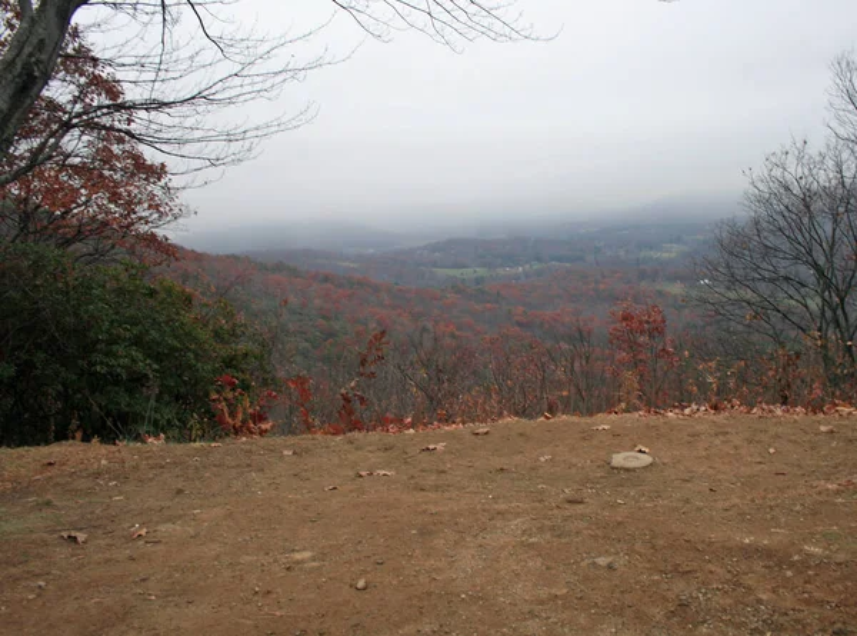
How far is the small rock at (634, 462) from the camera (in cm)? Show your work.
Edges: (609, 461), (654, 460)
Actual span ~ 33.8 cm
Span in the image = sqrt((654 - 609)**2 + (461 - 460)**2) = 45 px
Focal length ~ 640 px
Depth = focal length * actual span / span in the image = 640 * 33.8 / 45 = 480.7 cm
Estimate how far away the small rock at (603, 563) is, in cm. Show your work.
Edges: (592, 562), (617, 563)
Actual span ~ 12.4 cm
Span in the image = sqrt((617 - 592)**2 + (563 - 562)**2) = 25 px
Depth = focal length * actual span / span in the image = 640 * 12.4 / 25 = 317.4 cm
